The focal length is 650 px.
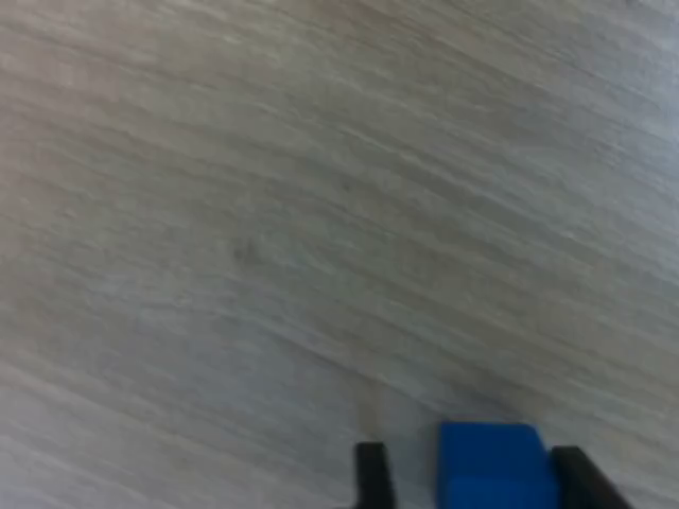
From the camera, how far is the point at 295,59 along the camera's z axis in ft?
0.49

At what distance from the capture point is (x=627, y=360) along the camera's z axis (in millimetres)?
166

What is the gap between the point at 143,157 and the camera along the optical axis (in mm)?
158

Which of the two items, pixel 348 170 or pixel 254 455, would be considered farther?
pixel 254 455

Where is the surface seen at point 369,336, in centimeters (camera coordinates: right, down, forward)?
(0.8, 2.1, 16.7)

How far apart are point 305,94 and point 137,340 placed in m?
0.08

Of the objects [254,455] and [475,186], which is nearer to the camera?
[475,186]

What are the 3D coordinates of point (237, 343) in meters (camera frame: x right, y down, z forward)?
(-0.026, 0.023, 0.169)

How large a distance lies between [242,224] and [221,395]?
4.7cm

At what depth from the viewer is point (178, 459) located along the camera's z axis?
0.584 feet

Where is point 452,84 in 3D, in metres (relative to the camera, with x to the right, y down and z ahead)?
(0.026, -0.040, 0.151)

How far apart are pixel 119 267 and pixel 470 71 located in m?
0.10

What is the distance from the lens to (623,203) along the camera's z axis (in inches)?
6.16

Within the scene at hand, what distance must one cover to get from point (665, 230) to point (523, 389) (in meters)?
0.05

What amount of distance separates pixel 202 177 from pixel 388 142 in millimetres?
46

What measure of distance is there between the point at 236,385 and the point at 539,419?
80 mm

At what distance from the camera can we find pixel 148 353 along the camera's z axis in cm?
17.0

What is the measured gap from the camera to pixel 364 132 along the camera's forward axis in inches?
6.08

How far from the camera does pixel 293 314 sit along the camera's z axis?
166 mm

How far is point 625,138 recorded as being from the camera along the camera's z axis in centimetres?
15.3
